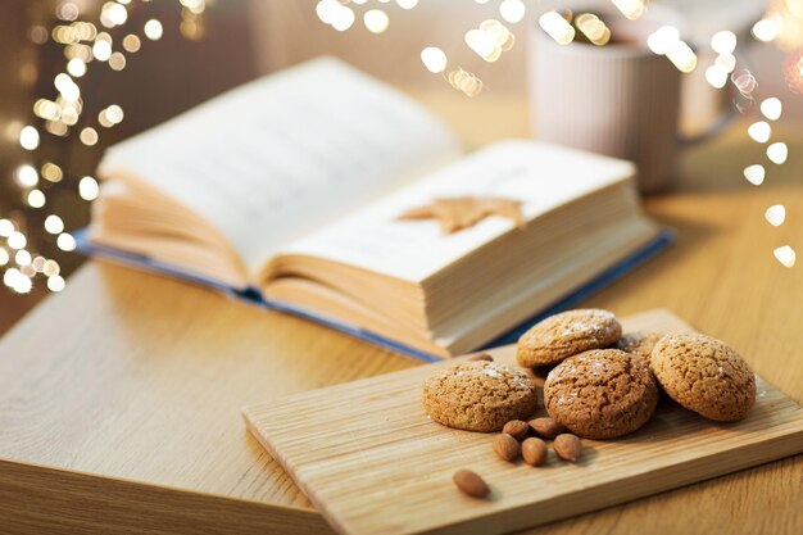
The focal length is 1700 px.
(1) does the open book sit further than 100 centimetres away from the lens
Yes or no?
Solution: no
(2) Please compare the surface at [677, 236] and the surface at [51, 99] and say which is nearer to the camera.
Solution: the surface at [677, 236]
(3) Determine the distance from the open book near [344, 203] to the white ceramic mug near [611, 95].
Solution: about 15.0 centimetres
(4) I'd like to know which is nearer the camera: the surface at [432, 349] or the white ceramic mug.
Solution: the surface at [432, 349]
